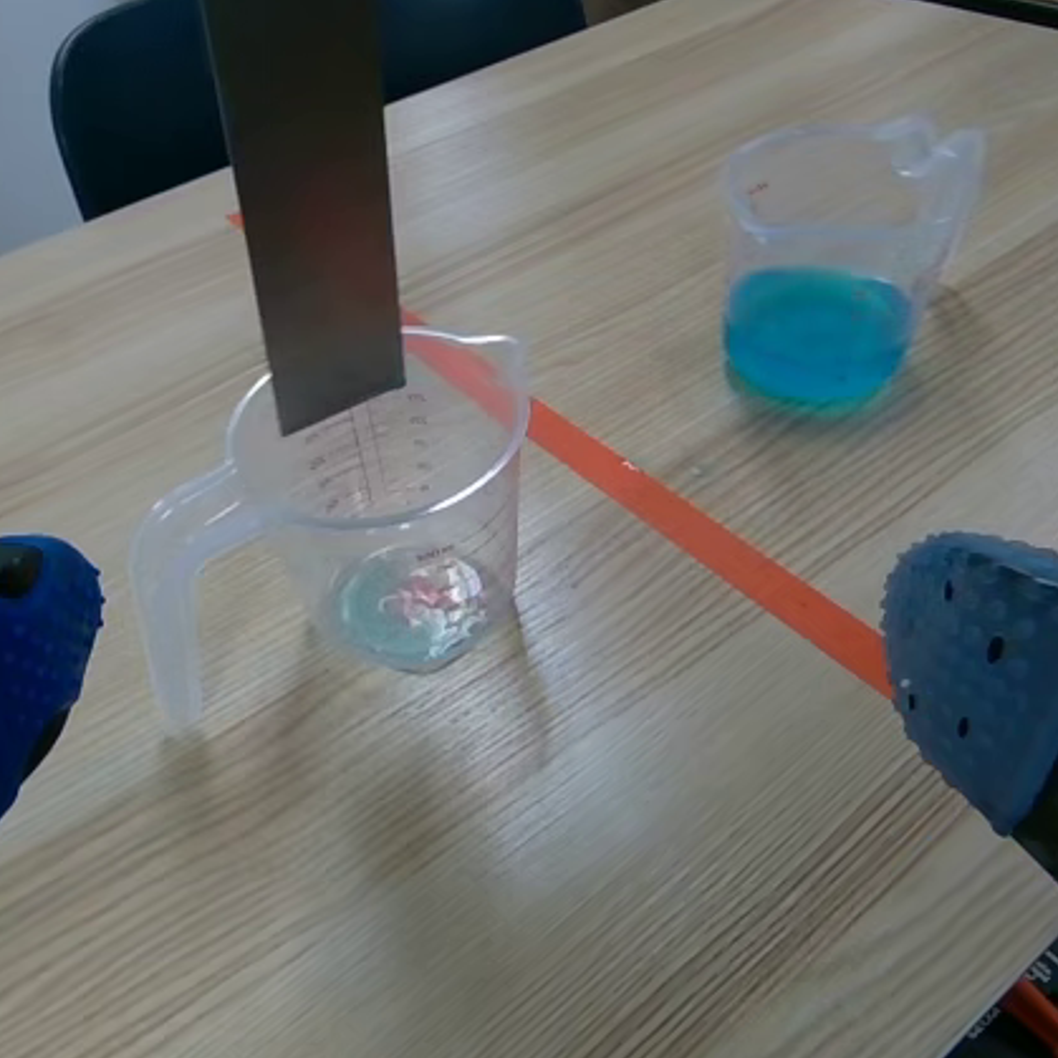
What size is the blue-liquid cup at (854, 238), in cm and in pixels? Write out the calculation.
Actual size ≈ 11.5 cm
Edge pixels: (854, 127), (854, 402)
Apparent size = 402 - 127 = 275 px
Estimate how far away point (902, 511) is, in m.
0.373
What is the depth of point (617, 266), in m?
0.519
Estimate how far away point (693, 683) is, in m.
0.328
